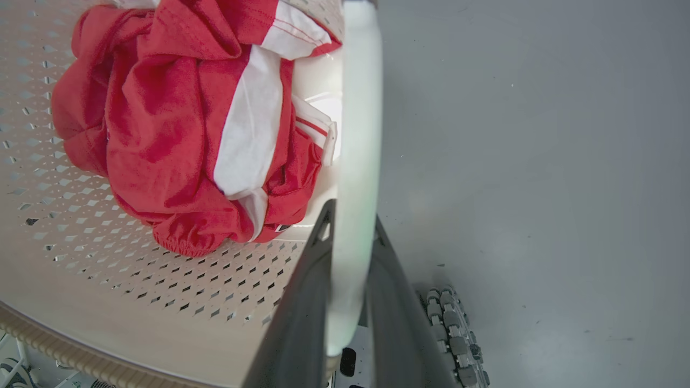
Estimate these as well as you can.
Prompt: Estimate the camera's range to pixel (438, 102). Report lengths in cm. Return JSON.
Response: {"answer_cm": 44.0}

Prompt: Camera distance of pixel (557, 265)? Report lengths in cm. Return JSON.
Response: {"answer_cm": 45.7}

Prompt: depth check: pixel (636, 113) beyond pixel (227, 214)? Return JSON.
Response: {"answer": true}

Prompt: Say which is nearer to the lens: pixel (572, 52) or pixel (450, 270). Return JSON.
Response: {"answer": "pixel (572, 52)"}

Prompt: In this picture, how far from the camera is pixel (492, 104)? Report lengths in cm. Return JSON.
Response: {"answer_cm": 42.2}

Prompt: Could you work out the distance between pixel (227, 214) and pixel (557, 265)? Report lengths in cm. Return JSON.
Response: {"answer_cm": 54.3}

